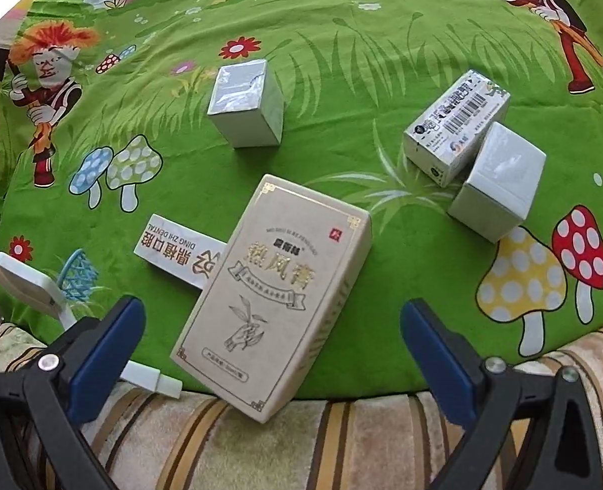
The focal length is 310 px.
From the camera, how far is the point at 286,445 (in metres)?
0.118

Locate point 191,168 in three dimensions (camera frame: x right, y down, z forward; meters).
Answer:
(-0.078, -0.054, 0.205)

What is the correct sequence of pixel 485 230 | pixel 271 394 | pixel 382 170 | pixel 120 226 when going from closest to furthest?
pixel 271 394 → pixel 485 230 → pixel 382 170 → pixel 120 226

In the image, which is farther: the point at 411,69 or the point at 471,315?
the point at 411,69

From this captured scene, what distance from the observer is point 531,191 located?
0.110 metres

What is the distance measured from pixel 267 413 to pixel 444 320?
10.0 cm

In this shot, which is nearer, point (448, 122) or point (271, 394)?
point (271, 394)

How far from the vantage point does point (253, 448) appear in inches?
4.61

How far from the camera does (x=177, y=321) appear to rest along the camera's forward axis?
0.588ft

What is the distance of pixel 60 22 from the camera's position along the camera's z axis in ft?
0.780

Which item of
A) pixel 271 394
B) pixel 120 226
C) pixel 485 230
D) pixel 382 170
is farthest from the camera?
pixel 120 226

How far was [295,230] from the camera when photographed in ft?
0.406

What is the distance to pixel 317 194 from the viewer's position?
0.412 ft

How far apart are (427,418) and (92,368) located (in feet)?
0.436

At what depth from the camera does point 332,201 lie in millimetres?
124

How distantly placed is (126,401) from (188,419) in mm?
43

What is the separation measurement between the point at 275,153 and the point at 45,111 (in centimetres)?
32.3

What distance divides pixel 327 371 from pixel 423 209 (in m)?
0.103

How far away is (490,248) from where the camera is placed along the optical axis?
0.495 feet

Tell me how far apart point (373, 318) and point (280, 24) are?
0.253m

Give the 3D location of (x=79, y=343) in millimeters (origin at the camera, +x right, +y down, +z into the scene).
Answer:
(-65, 32, 72)

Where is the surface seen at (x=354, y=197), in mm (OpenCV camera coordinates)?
(31, -27, 175)

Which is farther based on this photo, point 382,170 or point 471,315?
point 382,170
